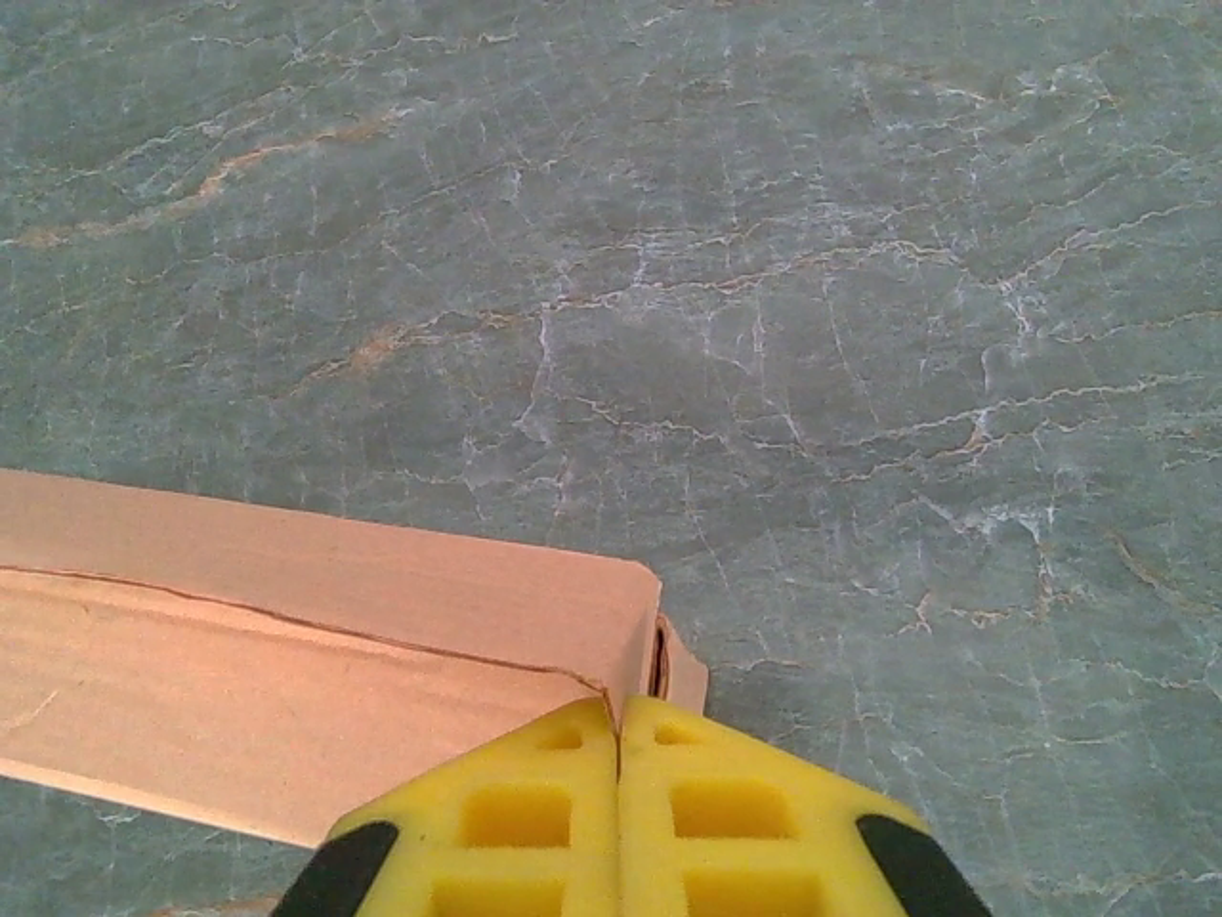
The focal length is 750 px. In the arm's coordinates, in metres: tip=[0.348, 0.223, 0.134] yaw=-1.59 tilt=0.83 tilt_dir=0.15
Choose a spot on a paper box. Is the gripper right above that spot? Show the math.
Paper box: at (222, 663)
Spot straight below the gripper: (700, 733)
Gap right in the image ~ -0.062 m
Gap up in the image ~ 0.009 m
Image right, in the arm's axes = (cos(yaw), sin(yaw)) = (cos(-1.59), sin(-1.59)) = (-0.019, -1.000)
Image up, in the arm's axes = (-sin(yaw), cos(yaw)) = (1.000, -0.019)
Move = gap right * image right + gap up * image up = -0.062 * (-0.019, -1.000) + 0.009 * (1.000, -0.019) = (0.010, 0.062) m
New position = tip + move = (0.348, 0.223) + (0.010, 0.062) = (0.358, 0.285) m
Length of the move = sqrt(0.010**2 + 0.062**2) = 0.063 m
Lined up (within 0.02 m)? 0.063 >= 0.02, so no
